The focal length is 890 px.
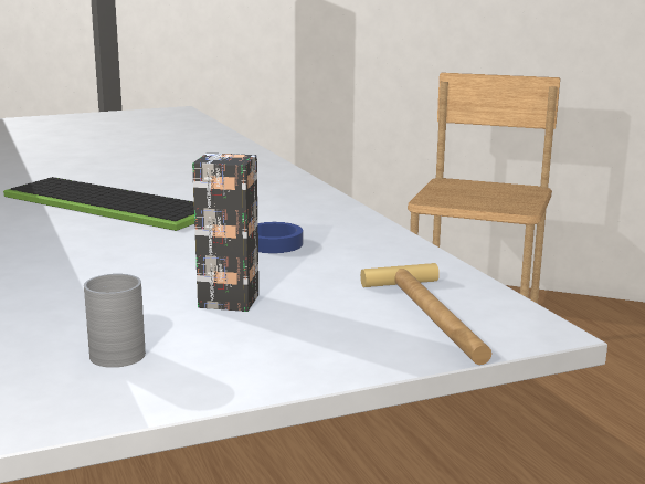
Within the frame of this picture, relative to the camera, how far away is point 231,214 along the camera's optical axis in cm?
114.9

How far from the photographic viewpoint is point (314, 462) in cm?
233.7

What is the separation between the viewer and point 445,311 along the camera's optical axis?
44.54 inches

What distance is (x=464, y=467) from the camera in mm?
2325

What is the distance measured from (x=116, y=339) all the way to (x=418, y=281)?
43.3cm

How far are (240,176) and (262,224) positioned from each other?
361mm

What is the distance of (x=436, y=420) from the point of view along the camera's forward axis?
2559 millimetres

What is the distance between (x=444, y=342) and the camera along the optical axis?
1.10 meters

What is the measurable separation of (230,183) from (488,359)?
0.39 m

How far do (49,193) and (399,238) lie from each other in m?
0.69

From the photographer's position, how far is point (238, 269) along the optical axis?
1.17 metres

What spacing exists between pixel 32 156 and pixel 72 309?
1.01 meters

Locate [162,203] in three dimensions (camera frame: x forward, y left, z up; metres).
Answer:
(1.632, 0.293, 0.070)

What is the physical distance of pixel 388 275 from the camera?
127.2 cm

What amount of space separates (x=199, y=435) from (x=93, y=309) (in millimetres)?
202

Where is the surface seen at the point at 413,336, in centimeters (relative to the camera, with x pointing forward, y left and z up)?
(111.8, -11.3, -11.8)

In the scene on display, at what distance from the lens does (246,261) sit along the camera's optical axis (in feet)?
3.82

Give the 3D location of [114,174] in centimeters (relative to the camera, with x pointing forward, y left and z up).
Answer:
(192.2, 45.1, 14.7)
